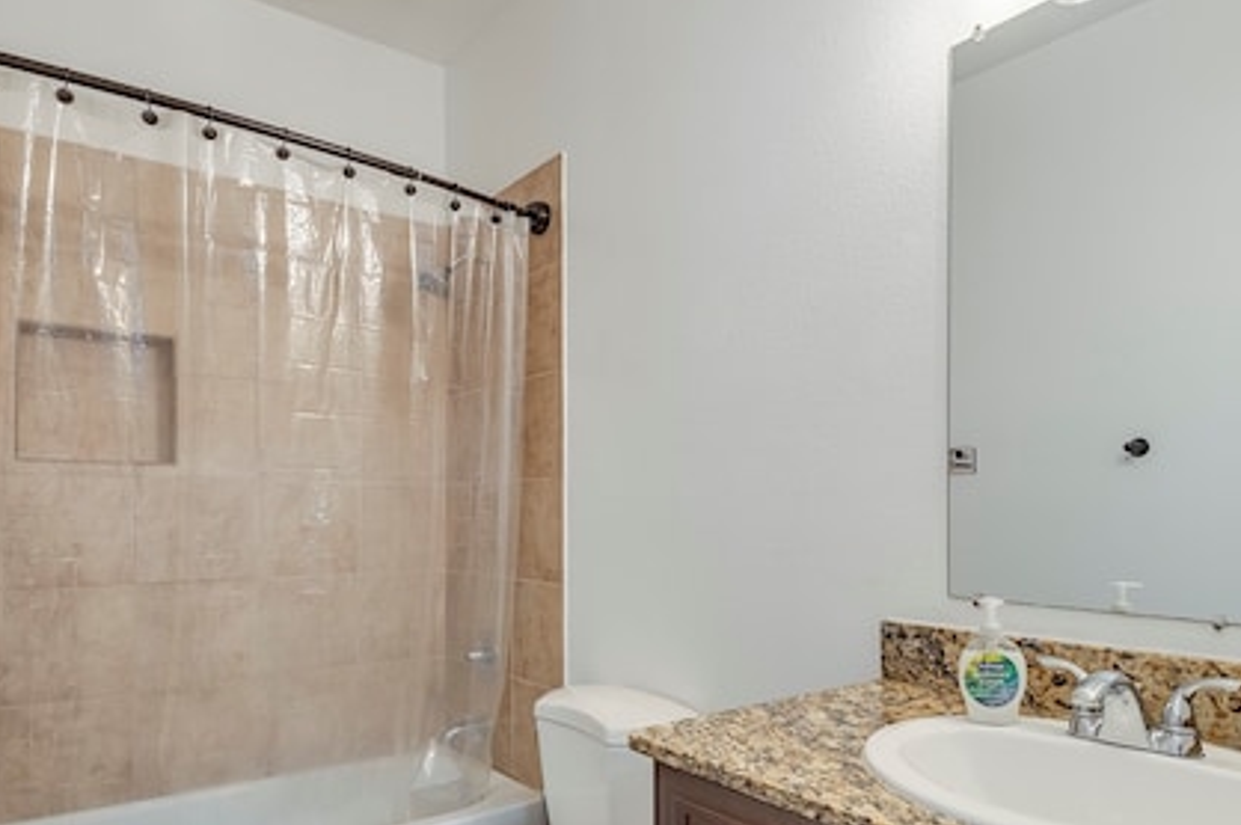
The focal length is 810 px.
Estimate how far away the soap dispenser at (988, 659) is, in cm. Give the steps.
Endpoints: (992, 597), (991, 723)
Real span ~ 16.8 cm
Span in pixels = sqrt((992 - 991)**2 + (723 - 597)**2) = 126 px
Depth = focal length * real span / span in pixels = 810 * 16.8 / 126 = 108.0 cm
